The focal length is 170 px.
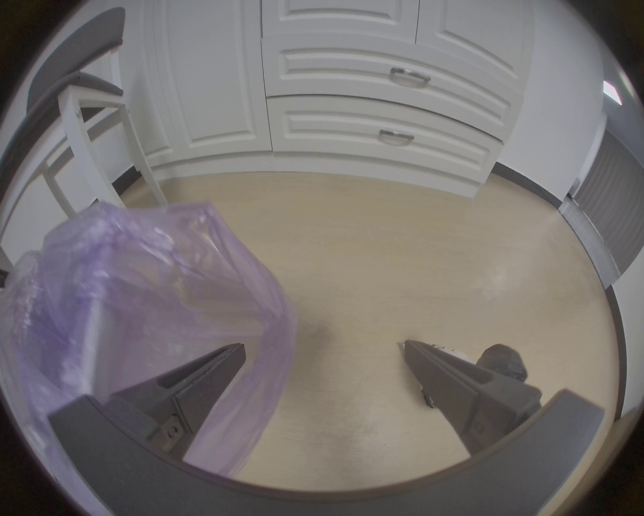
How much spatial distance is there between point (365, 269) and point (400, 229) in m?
0.170

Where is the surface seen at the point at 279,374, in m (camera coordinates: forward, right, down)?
(0.226, -0.063, 0.173)

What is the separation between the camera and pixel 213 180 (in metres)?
0.584

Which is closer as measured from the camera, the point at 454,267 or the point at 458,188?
the point at 454,267

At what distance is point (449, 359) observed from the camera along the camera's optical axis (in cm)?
6.0

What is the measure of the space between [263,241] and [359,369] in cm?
31.9

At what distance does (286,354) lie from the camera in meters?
0.245

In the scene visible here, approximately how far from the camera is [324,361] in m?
0.240

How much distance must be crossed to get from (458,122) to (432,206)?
284 mm

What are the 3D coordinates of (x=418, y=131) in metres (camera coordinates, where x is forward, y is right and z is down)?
(0.414, 0.294, -0.384)

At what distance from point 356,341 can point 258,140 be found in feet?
2.107

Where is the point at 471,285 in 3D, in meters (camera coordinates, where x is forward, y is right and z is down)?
(0.319, 0.342, 0.060)

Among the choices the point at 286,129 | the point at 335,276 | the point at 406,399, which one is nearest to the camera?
the point at 406,399

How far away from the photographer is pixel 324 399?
0.206 metres

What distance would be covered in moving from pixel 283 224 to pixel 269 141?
330 mm

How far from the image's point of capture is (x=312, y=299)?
304 mm

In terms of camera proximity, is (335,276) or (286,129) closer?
(335,276)

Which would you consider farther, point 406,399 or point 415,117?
point 415,117

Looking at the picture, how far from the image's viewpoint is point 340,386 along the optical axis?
0.714 feet

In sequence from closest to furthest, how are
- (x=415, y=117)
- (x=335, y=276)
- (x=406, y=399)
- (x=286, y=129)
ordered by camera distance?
1. (x=406, y=399)
2. (x=335, y=276)
3. (x=415, y=117)
4. (x=286, y=129)

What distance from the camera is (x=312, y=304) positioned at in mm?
297

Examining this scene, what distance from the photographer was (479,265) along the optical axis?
353mm

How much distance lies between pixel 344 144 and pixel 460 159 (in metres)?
0.402
